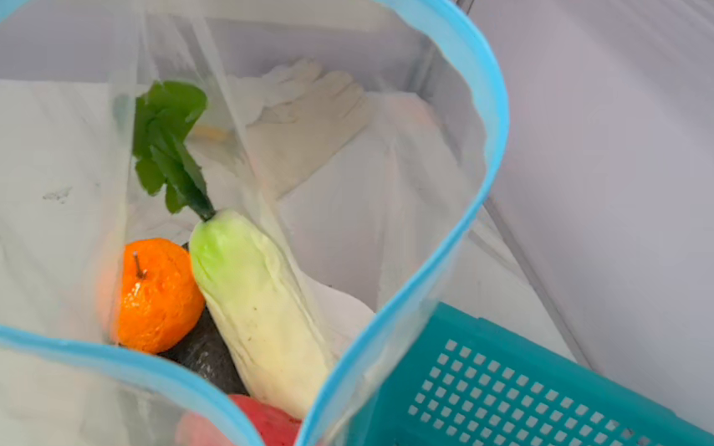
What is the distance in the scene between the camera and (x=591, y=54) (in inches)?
23.16

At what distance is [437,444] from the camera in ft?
1.49

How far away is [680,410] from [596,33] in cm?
32.7

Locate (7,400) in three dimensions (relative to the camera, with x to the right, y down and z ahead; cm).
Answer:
(-24.1, 11.4, 35.9)

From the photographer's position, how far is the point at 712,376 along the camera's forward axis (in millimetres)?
488

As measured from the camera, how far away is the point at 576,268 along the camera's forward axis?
0.61 meters

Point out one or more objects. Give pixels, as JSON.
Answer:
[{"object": "white radish", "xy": [260, 321]}, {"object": "toy mandarin", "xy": [155, 296]}, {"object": "zip-top bag", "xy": [23, 139]}]

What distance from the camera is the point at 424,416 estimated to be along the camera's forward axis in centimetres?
45.1

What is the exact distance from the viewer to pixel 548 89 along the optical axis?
0.64 meters

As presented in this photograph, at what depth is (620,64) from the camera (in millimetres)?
559

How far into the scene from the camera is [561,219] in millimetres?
627

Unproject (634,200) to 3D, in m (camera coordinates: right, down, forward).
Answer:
(0.243, -0.020, 0.548)
